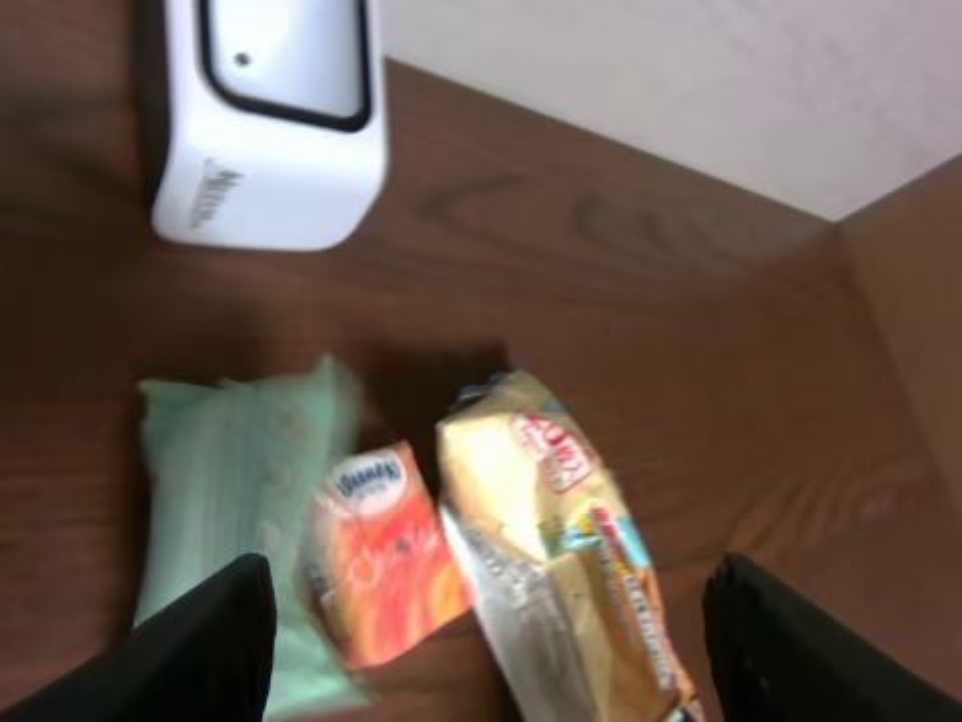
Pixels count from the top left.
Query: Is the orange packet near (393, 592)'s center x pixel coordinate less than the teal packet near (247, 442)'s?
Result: no
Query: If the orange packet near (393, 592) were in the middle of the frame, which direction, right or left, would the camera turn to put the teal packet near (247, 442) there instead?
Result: left
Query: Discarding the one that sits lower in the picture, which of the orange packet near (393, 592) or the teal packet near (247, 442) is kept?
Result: the teal packet
